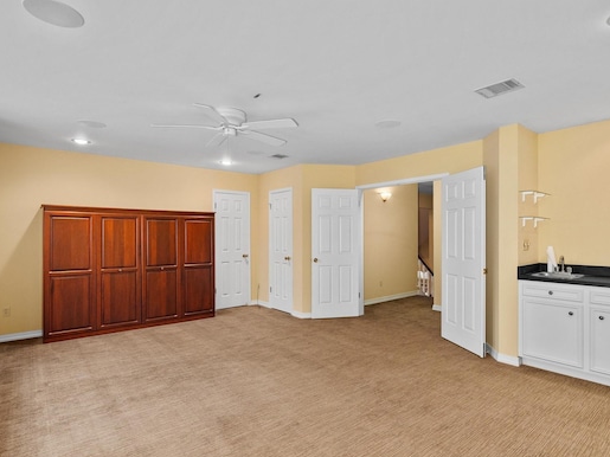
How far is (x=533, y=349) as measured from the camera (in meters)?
3.68

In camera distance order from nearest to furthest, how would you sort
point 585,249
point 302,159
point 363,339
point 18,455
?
point 18,455 → point 585,249 → point 363,339 → point 302,159

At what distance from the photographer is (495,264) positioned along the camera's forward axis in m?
4.07

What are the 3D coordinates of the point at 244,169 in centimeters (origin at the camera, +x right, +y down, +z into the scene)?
(-112, -109, 679)

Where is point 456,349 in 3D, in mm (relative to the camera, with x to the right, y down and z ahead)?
(1848, 1476, 4300)

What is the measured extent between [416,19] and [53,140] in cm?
476

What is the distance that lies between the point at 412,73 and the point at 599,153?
2.59 meters

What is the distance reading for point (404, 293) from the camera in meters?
7.78

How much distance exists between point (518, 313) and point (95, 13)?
14.6 ft

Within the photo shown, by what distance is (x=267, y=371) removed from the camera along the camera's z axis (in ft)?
12.3

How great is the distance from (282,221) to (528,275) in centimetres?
407

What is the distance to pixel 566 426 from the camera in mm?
2558

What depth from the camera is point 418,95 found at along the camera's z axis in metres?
3.14

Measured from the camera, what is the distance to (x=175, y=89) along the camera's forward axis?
3.05 metres

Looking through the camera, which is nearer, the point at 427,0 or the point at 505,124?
the point at 427,0

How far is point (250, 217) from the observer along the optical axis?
23.8ft

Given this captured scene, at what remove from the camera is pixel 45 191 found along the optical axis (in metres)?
5.27

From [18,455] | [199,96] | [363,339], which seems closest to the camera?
[18,455]

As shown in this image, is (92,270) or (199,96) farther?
(92,270)

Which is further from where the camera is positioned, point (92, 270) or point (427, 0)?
point (92, 270)

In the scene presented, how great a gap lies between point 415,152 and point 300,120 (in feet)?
7.18

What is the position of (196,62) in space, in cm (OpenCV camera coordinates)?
(-76, -117, 257)

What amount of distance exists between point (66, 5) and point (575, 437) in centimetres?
411
